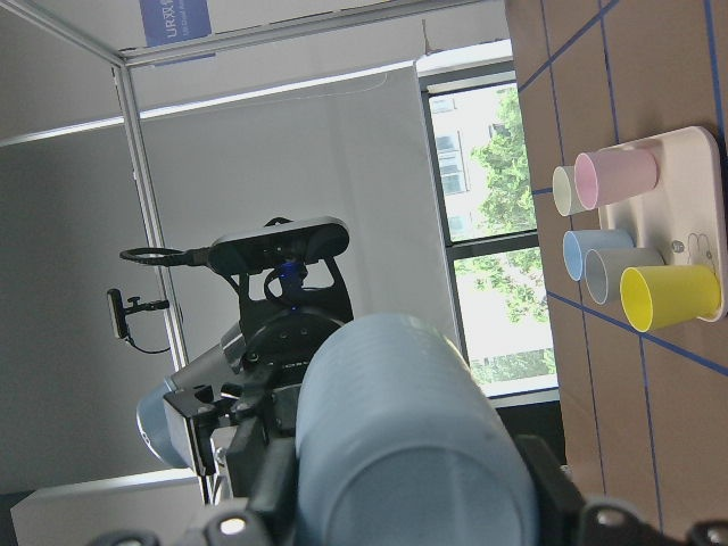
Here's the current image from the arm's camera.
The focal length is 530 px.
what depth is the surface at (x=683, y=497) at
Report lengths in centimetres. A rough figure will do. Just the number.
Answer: 77
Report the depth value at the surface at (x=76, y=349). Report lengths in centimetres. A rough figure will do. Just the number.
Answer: 242
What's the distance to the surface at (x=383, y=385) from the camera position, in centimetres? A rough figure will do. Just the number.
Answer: 14
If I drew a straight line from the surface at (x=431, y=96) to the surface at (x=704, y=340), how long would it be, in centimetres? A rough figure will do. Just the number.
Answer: 205
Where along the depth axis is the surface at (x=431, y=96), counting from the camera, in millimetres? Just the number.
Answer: 2479
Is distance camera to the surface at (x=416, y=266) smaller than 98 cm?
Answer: Nope.
